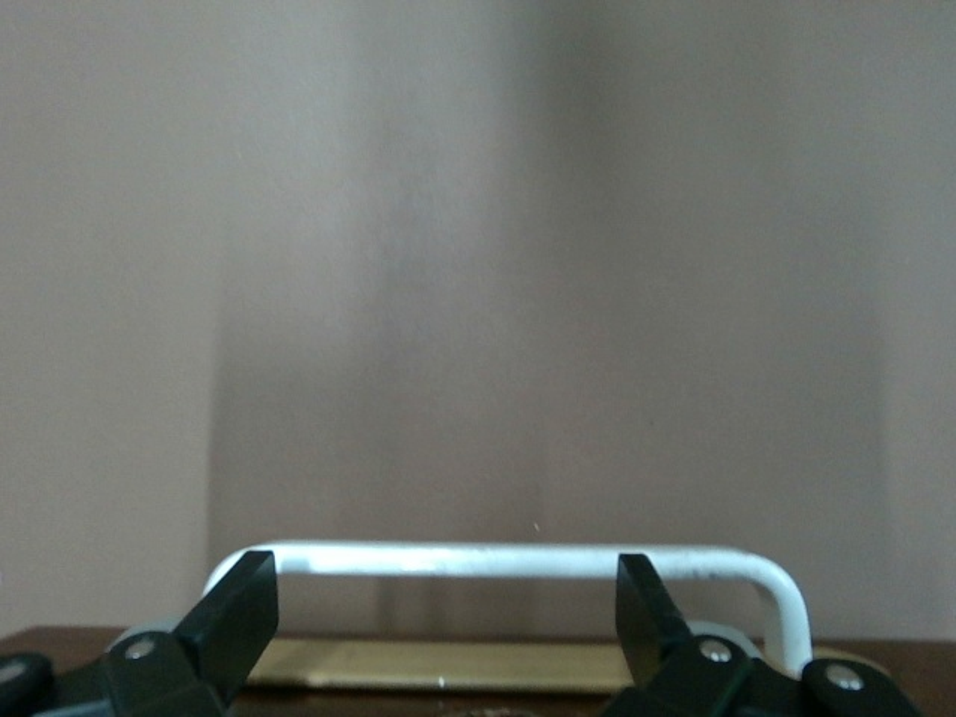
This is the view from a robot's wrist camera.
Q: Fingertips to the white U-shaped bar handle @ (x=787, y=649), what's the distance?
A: 13.2 cm
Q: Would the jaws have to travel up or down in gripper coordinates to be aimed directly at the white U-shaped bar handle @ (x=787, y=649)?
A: down
